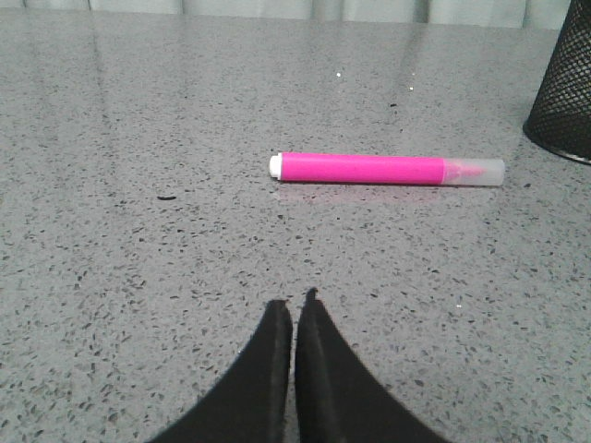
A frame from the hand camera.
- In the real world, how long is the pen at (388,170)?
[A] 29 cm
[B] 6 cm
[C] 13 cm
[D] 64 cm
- C
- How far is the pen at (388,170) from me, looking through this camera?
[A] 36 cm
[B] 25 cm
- B
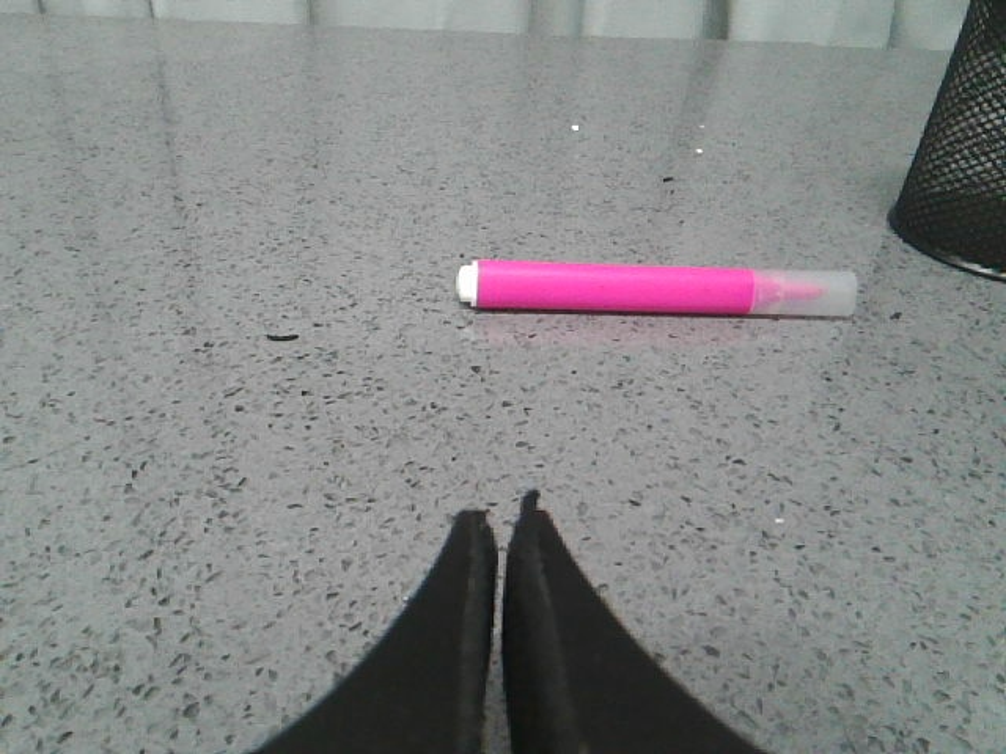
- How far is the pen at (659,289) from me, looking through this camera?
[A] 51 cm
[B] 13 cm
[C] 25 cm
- C
